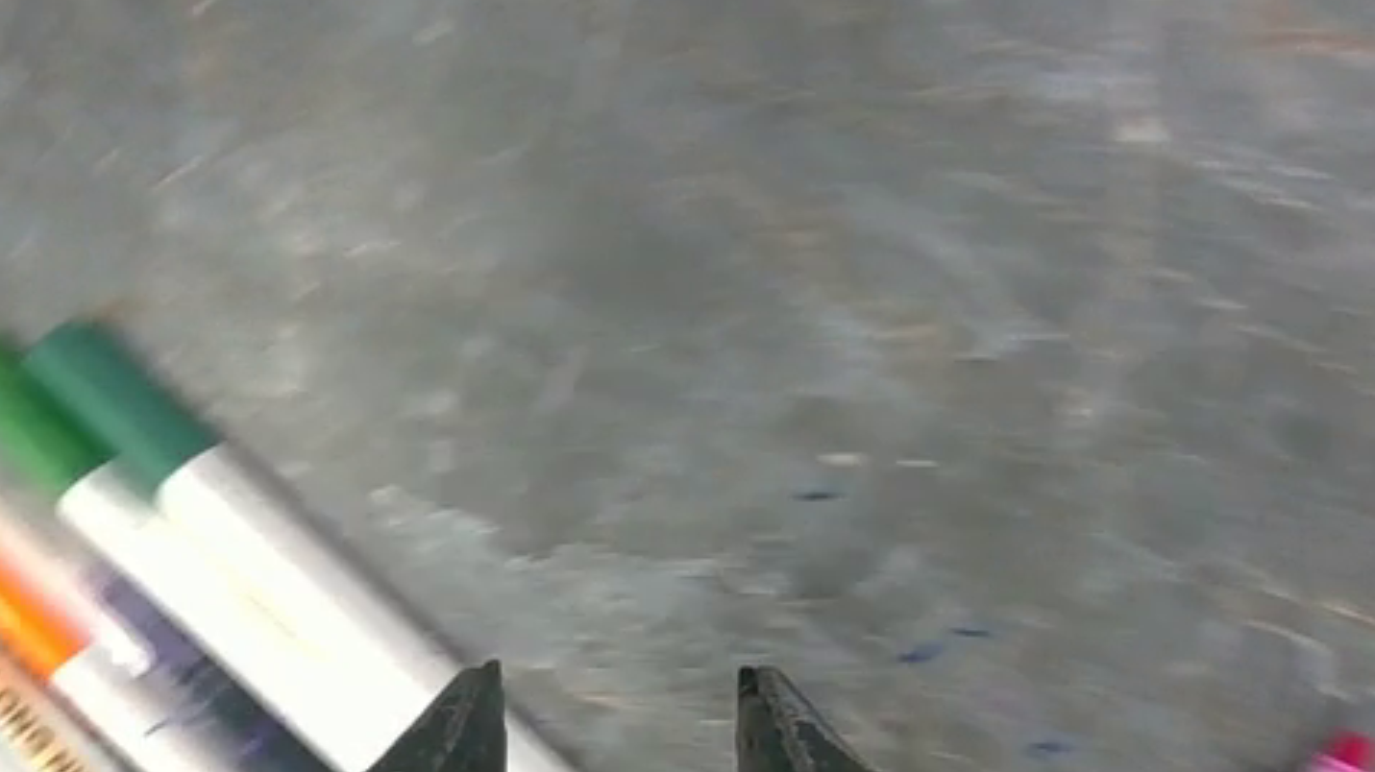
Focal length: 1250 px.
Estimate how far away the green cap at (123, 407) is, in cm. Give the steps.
Physical size ≈ 3.0 cm
Opposite edges: (50, 334), (181, 464)
Apparent size = sqrt((181 - 50)^2 + (464 - 334)^2) = 185 px
Depth = focal length * physical size / apparent size = 1250 * 3.0 / 185 = 20.3 cm
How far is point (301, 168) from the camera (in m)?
0.201
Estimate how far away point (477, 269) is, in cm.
20.2
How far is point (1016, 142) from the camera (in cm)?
19.6
